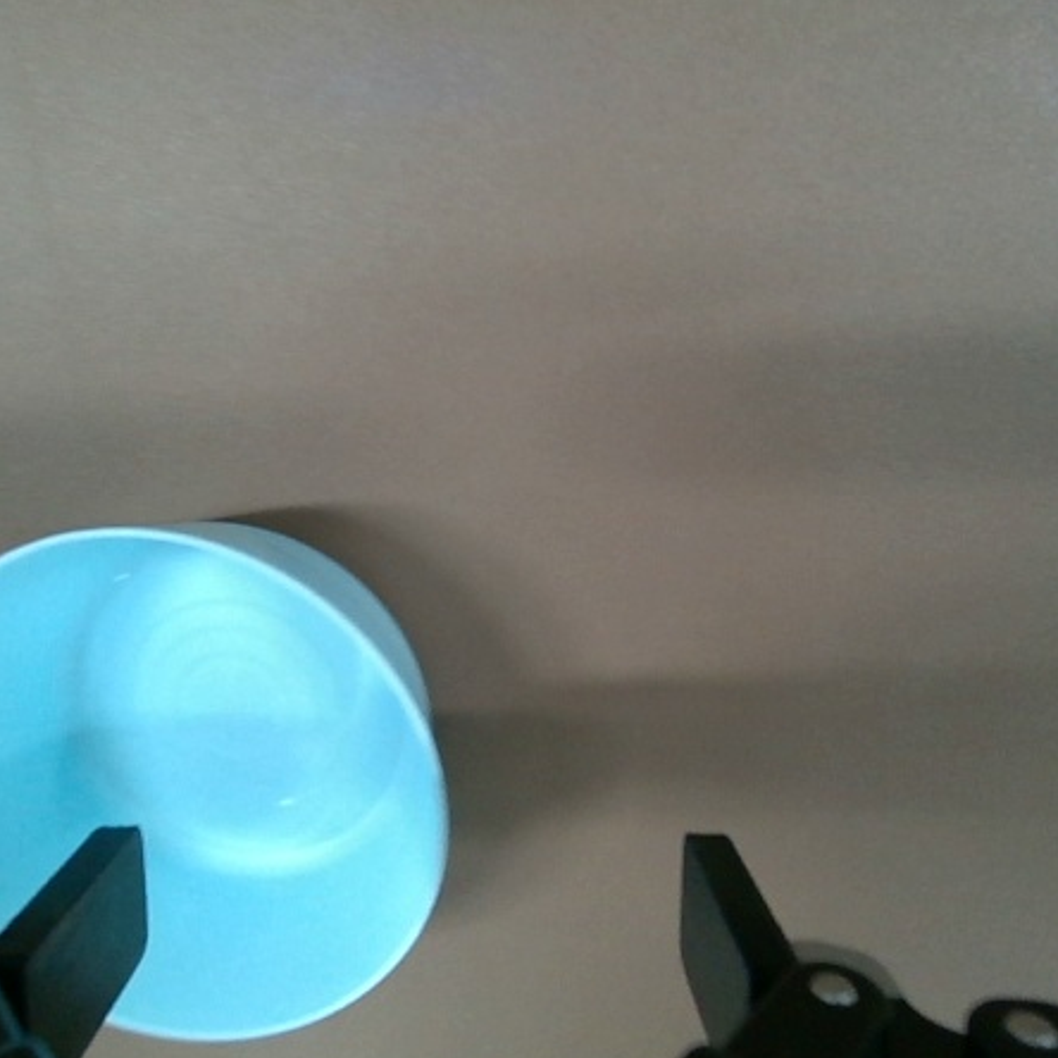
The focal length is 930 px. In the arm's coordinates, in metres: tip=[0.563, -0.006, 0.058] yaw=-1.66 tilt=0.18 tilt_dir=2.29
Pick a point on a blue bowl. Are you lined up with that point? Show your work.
Blue bowl: at (198, 682)
Spot straight below the gripper: (466, 704)
Offset right in the picture ~ -0.066 m
Offset up in the picture ~ 0.004 m
Picture right, in the arm's axes = (cos(yaw), sin(yaw)) = (cos(-1.66), sin(-1.66)) = (-0.089, -0.996)
Picture up, in the arm's axes = (-sin(yaw), cos(yaw)) = (0.996, -0.089)
Move = offset right * picture right + offset up * picture up = -0.066 * (-0.089, -0.996) + 0.004 * (0.996, -0.089) = (0.010, 0.065) m
Target = tip + move = (0.563, -0.006) + (0.010, 0.065) = (0.573, 0.059) m
Length of the move = sqrt(0.010**2 + 0.065**2) = 0.066 m
Lined up (within 0.02 m)? 0.066 >= 0.02, so no
